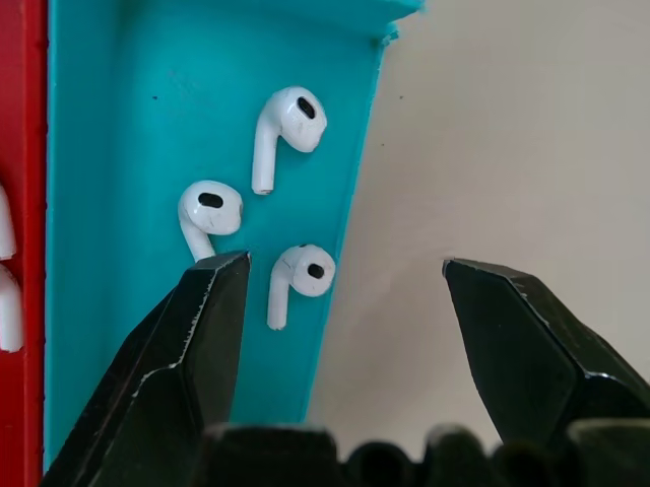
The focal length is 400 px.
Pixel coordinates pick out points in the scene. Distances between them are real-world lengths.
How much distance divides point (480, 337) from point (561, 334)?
0.022 m

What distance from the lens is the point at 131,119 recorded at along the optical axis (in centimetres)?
11.2

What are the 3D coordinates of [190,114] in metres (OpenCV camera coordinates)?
(-0.038, -0.037, 0.115)

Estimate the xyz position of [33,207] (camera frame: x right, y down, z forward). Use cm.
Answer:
(-6.5, -0.8, 8.9)

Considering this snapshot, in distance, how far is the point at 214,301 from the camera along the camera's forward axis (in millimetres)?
71

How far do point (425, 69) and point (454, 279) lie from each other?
0.064m

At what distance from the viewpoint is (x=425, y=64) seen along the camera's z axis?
0.394 feet

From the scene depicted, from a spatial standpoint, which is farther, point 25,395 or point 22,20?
point 25,395

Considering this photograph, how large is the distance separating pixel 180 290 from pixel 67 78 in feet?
0.182

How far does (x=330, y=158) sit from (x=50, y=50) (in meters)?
0.073

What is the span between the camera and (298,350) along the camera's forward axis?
135mm

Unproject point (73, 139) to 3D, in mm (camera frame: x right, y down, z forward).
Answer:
(-58, -24, 93)

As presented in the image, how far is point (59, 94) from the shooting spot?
0.277 feet

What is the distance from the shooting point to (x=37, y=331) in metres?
0.102

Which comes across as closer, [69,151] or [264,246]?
[69,151]

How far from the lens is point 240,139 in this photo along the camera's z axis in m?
0.118

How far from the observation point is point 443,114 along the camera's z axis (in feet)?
0.409

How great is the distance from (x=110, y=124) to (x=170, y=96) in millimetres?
18

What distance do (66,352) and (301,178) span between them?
0.079 metres

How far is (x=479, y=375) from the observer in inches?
3.39

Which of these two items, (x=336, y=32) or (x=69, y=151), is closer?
(x=69, y=151)
